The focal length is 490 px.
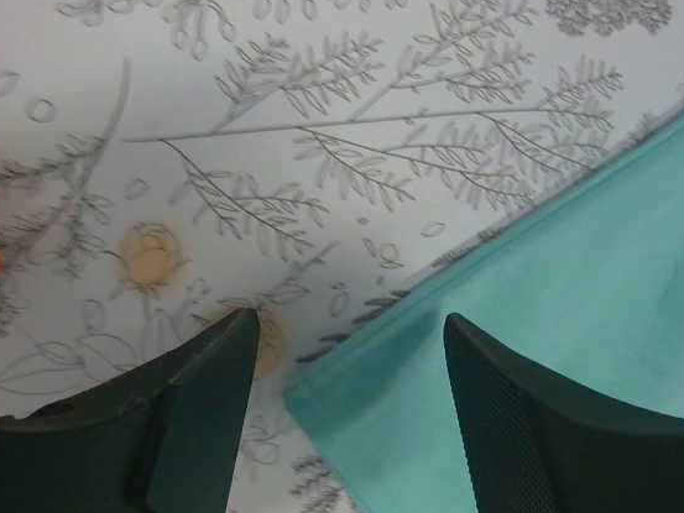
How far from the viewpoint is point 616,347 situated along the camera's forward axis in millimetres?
188

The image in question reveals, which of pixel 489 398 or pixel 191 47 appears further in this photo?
pixel 191 47

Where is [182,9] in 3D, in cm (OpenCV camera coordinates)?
(-4.3, -6.7, 13.1)

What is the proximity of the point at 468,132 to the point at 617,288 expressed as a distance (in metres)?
0.09

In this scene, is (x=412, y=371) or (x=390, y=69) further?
(x=412, y=371)

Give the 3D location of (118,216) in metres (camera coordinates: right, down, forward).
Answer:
(-0.064, -0.011, 0.140)

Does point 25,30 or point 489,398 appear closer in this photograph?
point 489,398

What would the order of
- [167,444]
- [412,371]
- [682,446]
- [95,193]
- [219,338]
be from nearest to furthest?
[682,446] < [167,444] < [219,338] < [95,193] < [412,371]

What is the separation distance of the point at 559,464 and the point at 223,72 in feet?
0.41

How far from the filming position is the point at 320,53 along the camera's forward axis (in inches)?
5.54

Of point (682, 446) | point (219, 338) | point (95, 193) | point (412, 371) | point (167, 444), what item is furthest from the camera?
point (412, 371)

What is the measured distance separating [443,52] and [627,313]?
12.2cm

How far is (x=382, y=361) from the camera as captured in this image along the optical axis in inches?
6.61

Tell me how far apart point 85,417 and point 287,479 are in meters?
0.12

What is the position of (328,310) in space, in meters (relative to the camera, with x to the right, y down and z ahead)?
(-0.004, 0.018, 0.160)

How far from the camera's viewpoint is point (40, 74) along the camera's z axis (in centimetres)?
12.8

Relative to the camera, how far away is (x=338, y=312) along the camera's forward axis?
0.16 metres

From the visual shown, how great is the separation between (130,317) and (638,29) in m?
0.19

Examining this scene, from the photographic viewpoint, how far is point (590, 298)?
180 mm

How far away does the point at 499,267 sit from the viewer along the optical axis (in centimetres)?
16.9

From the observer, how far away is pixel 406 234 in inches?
6.26

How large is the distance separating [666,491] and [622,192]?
14.9 centimetres

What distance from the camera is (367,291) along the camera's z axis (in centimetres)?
16.1
